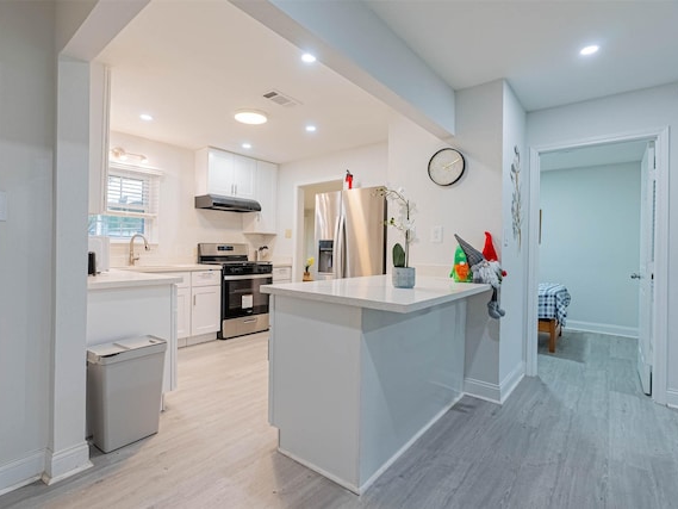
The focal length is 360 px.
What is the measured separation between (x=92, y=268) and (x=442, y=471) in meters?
2.43

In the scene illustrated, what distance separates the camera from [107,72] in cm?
247

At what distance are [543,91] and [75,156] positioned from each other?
3157 millimetres

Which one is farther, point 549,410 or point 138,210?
point 138,210

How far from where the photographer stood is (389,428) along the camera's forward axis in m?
1.80

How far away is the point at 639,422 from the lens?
236 cm

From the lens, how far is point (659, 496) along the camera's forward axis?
1.63 m

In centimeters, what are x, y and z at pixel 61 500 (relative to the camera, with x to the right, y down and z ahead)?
(-117, 103, 147)

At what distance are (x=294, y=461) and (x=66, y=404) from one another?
1128mm

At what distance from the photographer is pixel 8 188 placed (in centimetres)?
151

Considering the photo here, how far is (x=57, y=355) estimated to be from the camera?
1.62 meters

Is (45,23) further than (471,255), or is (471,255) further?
(471,255)

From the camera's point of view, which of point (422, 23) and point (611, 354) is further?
point (611, 354)

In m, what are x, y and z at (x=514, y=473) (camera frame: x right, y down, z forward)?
(0.85, 1.07, 1.76)

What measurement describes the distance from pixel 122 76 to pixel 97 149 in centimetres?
66

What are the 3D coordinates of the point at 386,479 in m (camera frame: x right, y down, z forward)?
(0.22, 1.05, 1.68)

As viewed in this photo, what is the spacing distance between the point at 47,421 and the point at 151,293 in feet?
2.69

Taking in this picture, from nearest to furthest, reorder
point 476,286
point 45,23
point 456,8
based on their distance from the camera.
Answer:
point 45,23 < point 456,8 < point 476,286

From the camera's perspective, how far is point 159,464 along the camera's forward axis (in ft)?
5.72

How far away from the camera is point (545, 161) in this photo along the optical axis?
4791mm

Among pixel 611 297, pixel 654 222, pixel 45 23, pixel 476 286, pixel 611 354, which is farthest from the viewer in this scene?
pixel 611 297

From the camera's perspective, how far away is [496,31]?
2073mm

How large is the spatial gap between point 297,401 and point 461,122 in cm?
233
